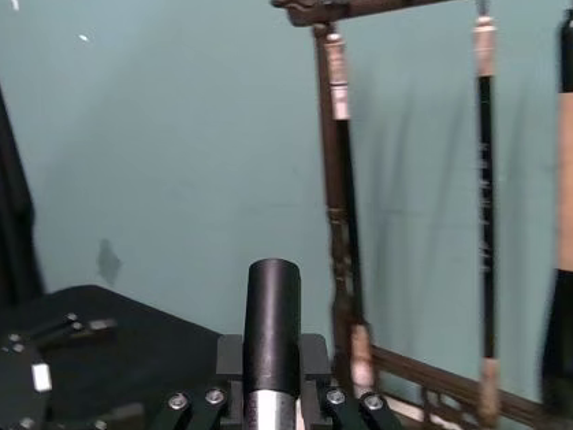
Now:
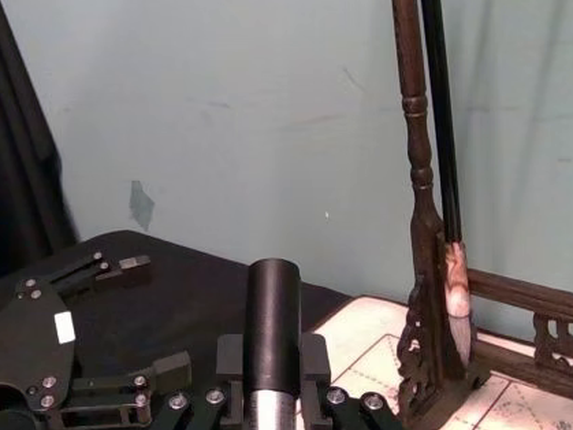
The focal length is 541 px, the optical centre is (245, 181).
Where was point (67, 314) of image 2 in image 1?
[44, 366]
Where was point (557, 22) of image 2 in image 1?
[451, 153]
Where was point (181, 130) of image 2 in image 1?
[150, 200]
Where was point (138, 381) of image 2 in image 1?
[100, 425]
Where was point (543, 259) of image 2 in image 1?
[443, 339]
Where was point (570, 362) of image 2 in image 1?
[445, 426]
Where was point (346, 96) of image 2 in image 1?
[293, 189]
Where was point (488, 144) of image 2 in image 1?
[402, 241]
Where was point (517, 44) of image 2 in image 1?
[423, 166]
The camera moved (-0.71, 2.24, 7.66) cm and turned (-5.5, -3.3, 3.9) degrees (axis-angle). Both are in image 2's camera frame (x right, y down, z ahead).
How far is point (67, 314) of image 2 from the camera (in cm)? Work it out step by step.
Match in image 1: (44, 366)
Lens distortion: small
Without the rotation = (44, 366) rotated by (5.5, 3.3, -3.9) degrees = (94, 318)
Disparity in x = 94 - 67 = 27 px
Pixels from centre = 94 - 245 = -151 px
Depth = (focal length · move right - pixels from centre · move ahead) / disparity = (541 · (-0.71) - (-151) · 7.66) / 27 = (-384.11 - (-1156.66)) / 27 = 772.55 / 27 = 28.6 cm
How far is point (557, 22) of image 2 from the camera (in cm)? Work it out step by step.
Match in image 1: (451, 153)
Lens distortion: small
Without the rotation = (451, 153) rotated by (5.5, 3.3, -3.9) degrees = (486, 84)
Disparity in x = 486 - 557 = -71 px
Pixels from centre = 486 - 245 = 241 px
Depth = (focal length · move right - pixels from centre · move ahead) / disparity = (541 · (-0.71) - 241 · 7.66) / (-71) = (-384.11 - 1846.06) / (-71) = -2230.17 / (-71) = 31.4 cm
